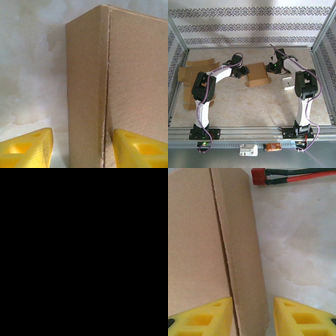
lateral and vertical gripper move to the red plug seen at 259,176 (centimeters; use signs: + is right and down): [+0.6, -7.6]
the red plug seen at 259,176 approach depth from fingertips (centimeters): 6.7
